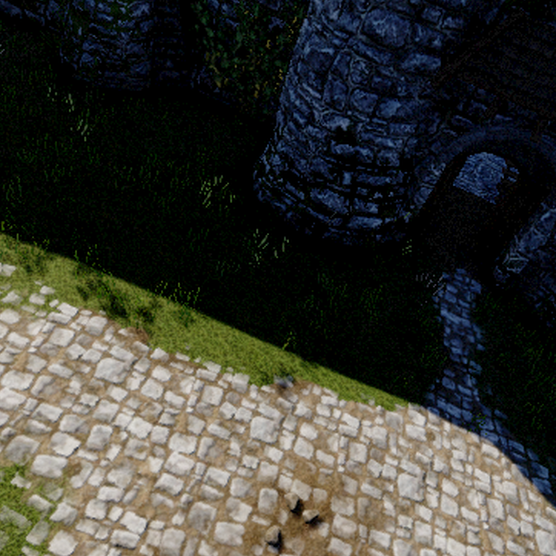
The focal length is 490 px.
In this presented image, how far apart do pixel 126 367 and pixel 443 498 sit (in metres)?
6.00

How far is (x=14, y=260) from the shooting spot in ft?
32.3

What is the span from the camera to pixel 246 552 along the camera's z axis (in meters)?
7.45

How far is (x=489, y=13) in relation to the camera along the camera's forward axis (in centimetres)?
918

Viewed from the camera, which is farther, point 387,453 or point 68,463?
point 387,453

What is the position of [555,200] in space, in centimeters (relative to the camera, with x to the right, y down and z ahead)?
(685, -192, 1130)

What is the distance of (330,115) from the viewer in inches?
416

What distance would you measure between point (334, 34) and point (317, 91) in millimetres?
1242

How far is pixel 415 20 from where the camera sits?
921cm

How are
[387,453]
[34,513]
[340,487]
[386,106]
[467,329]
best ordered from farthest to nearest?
[467,329] → [386,106] → [387,453] → [340,487] → [34,513]

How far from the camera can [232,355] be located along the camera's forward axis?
31.4 ft

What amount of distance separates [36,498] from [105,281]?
396cm

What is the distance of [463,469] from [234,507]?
4.40m

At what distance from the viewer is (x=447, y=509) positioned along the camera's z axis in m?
8.58

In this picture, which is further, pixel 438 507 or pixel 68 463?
pixel 438 507

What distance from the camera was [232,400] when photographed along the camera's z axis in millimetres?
8958

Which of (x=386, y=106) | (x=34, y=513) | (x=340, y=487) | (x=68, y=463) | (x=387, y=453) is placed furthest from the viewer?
(x=386, y=106)

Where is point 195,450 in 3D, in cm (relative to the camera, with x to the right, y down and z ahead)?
(-125, 273, 824)

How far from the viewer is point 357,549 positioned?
25.6 ft

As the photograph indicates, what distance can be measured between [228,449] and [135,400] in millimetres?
1726

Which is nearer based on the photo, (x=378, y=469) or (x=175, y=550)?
(x=175, y=550)

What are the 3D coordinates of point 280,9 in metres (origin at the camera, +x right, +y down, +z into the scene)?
(0.13, -7.52, 13.39)

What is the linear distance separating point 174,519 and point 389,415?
14.0 ft
